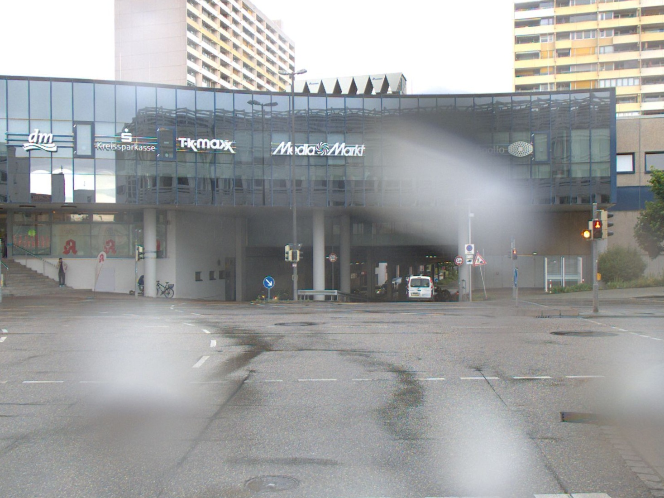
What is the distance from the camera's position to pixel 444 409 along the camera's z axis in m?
7.55

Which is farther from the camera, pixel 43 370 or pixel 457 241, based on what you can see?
pixel 457 241

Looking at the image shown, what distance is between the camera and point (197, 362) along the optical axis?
11345 millimetres

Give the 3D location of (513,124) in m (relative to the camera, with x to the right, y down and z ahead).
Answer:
(11.70, -7.67, 47.71)

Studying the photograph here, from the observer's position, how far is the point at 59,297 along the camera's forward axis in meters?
42.0

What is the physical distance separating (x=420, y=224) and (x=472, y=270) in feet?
17.4

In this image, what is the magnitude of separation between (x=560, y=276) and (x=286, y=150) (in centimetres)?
2030

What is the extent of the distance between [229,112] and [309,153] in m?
5.63

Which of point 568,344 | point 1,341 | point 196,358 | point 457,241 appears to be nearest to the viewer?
point 196,358

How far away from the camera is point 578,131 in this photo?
47.2 m

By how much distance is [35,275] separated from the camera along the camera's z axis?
45746 mm

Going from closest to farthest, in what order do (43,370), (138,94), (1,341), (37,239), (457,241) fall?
(43,370) < (1,341) < (138,94) < (37,239) < (457,241)

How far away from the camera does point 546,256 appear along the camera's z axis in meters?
50.2

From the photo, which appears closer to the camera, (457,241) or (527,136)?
(527,136)

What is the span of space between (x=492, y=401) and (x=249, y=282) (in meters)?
55.5

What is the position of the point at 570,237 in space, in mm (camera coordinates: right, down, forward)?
(17470, -848, 54206)

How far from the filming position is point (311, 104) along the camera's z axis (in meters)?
47.0

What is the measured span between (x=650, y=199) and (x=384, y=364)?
47.7 metres

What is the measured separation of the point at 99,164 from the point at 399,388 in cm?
3741

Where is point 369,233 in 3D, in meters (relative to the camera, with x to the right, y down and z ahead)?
(2.94, -1.14, 58.02)

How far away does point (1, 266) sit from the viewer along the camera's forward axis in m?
37.5

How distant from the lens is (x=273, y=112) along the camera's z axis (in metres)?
46.5
